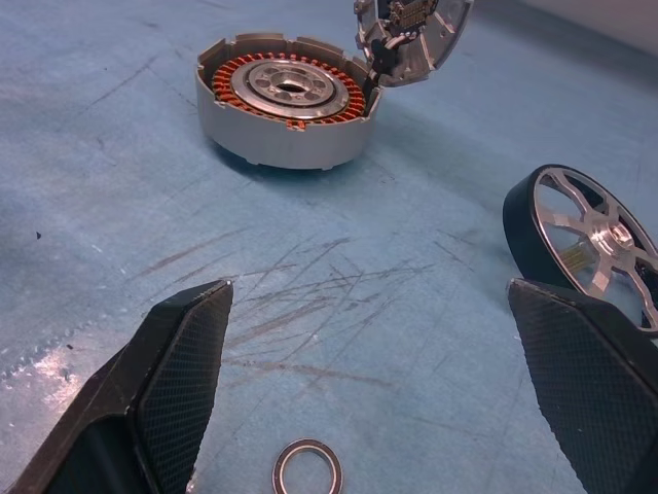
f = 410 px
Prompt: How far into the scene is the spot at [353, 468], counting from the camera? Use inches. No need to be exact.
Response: About 5 inches.

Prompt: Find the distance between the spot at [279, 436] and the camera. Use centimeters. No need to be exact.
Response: About 13 centimeters.

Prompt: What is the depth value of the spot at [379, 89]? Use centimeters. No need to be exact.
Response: About 22 centimeters.

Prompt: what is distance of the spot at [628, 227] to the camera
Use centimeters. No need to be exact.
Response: About 21 centimeters.

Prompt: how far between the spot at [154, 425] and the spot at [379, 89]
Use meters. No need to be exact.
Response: About 0.20 meters.

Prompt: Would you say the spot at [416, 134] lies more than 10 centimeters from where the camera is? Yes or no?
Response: Yes.

